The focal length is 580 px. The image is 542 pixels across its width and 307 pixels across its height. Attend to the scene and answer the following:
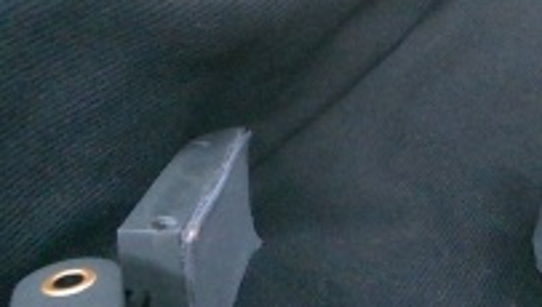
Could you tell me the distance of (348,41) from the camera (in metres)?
0.133

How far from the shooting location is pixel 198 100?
105 mm

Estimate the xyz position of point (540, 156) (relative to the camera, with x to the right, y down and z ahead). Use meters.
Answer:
(0.059, 0.001, 0.122)

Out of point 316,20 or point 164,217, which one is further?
point 316,20

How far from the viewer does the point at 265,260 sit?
0.114m

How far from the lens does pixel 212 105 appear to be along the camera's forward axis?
11.0cm

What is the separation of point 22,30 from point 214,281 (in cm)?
4.5

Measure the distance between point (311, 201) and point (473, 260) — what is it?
0.117 ft

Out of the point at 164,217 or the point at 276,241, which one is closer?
the point at 164,217

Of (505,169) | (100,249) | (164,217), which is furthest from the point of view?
(505,169)

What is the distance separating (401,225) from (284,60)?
4.1 centimetres

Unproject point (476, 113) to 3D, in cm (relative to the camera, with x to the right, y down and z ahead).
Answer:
(4.8, -0.9, 13.0)

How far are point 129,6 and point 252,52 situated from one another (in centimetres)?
2.5

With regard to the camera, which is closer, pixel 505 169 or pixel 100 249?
pixel 100 249

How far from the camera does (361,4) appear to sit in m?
0.130

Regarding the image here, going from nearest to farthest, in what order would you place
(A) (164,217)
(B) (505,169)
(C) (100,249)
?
(A) (164,217) < (C) (100,249) < (B) (505,169)

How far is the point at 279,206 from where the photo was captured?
0.410 ft

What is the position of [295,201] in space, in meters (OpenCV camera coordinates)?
(0.006, 0.010, 0.125)

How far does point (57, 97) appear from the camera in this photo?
0.091 meters

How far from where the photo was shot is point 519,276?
4.15 inches

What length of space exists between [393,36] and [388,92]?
1.5cm

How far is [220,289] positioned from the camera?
8.5 cm

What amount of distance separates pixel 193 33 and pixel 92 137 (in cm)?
2.3
